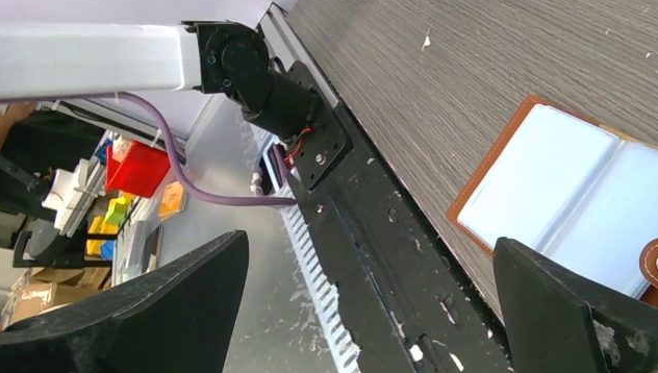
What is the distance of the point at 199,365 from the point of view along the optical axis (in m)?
0.114

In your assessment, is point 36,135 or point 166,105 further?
point 36,135

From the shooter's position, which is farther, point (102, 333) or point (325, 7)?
point (325, 7)

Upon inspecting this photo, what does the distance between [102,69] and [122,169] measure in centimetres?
46.7

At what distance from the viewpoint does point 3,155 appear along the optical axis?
4.199 ft

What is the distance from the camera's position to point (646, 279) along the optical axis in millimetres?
184

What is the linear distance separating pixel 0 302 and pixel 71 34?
14.683ft

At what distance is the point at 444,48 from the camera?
38.6 cm

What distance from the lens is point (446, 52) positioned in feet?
1.256

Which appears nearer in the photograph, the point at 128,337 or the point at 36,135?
the point at 128,337

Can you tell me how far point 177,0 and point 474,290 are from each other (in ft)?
2.039

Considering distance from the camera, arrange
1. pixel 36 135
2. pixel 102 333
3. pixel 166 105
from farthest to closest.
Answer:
pixel 36 135
pixel 166 105
pixel 102 333

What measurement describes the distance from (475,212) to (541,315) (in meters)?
0.198

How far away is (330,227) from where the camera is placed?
422mm

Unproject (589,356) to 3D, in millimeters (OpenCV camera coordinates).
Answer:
(48, 31, 77)

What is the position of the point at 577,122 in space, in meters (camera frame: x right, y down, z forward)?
(0.150, -0.039, 0.257)

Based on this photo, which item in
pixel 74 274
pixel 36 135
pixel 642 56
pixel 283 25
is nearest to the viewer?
pixel 642 56

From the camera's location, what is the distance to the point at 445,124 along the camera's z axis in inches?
13.99

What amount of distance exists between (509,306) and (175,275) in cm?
9.0

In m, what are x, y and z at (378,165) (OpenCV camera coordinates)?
(0.045, -0.019, 0.402)

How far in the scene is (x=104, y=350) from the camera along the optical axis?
0.249 feet

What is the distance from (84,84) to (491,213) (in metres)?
0.334

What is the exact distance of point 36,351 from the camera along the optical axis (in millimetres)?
62
